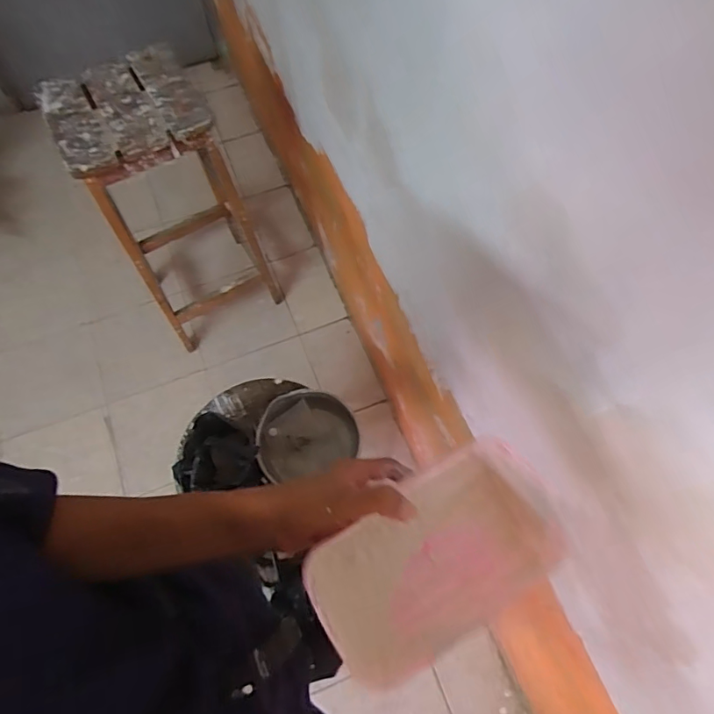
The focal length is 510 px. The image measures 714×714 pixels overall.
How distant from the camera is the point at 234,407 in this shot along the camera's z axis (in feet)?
3.355

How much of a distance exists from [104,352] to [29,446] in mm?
393

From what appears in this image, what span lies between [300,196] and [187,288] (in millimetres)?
511

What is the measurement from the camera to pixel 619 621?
21.40 inches

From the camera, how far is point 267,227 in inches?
70.48

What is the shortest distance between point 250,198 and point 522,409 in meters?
1.495

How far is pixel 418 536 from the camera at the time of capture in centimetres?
43.2

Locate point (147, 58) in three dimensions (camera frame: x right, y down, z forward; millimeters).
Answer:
(-453, -647, 1104)

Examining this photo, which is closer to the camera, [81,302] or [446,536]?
[446,536]

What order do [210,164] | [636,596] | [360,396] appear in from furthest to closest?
[360,396] > [210,164] > [636,596]

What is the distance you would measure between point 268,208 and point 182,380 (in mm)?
717

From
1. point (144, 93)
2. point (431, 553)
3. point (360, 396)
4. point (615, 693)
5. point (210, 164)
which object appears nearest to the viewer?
point (431, 553)

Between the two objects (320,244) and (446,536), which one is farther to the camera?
(320,244)

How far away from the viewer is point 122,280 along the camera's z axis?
1707 mm

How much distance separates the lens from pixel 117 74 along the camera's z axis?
1075 millimetres

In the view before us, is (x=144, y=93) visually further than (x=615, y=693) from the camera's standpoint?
Yes

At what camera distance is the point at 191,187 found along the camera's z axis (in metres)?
1.773

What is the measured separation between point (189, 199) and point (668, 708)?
1809 mm

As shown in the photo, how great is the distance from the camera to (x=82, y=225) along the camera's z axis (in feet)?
5.640

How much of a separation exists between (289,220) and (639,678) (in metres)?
1.611

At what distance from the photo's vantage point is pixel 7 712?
354 millimetres

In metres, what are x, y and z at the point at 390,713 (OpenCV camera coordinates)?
(0.075, 0.790, 1.129)

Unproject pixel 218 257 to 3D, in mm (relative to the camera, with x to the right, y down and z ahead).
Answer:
(-463, -334, 1708)
